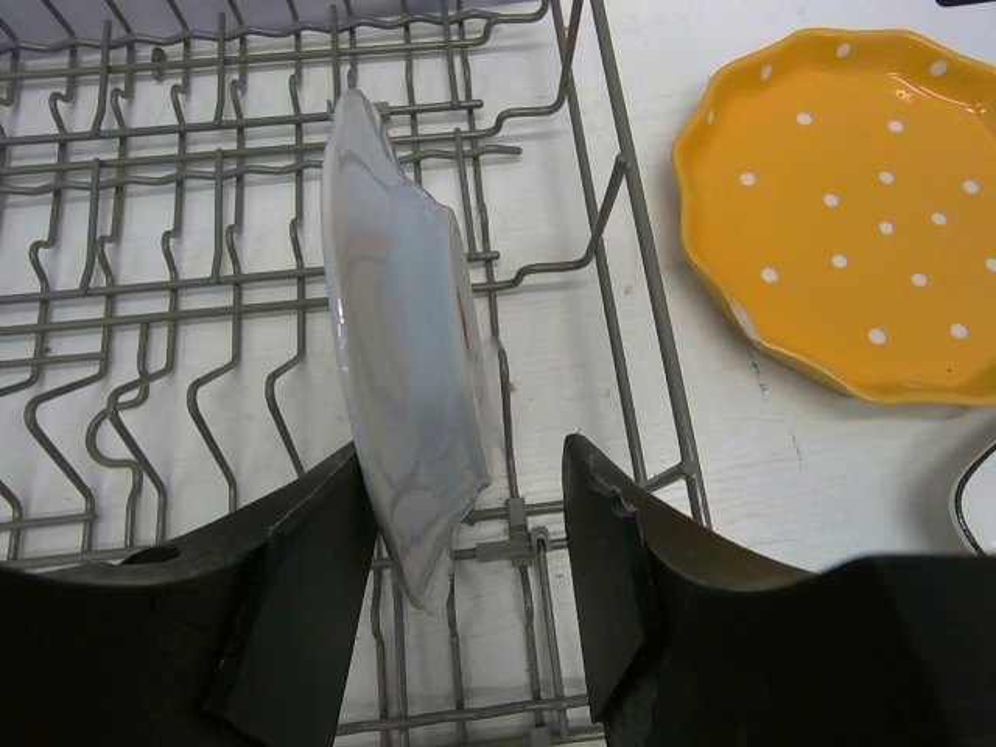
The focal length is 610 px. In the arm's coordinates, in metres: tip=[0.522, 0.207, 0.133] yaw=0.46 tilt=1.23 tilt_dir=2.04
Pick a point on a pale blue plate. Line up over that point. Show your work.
Pale blue plate: pixel (402, 374)
Going straight down, the gripper lands at: (489, 510)
Offset right in the picture ~ -0.013 m
Offset up in the picture ~ 0.008 m
Picture right, in the arm's axes = (cos(yaw), sin(yaw)) = (cos(0.46), sin(0.46)) = (0.896, 0.444)
Picture up, in the arm's axes = (-sin(yaw), cos(yaw)) = (-0.444, 0.896)
Move = offset right * picture right + offset up * picture up = -0.013 * (0.896, 0.444) + 0.008 * (-0.444, 0.896) = (-0.015, 0.001) m
Goal = tip + move = (0.522, 0.207) + (-0.015, 0.001) = (0.507, 0.208) m
Distance to move = sqrt((-0.015)**2 + 0.001**2) = 0.015 m
Already lined up (within 0.02 m)? 0.015 < 0.02, so yes
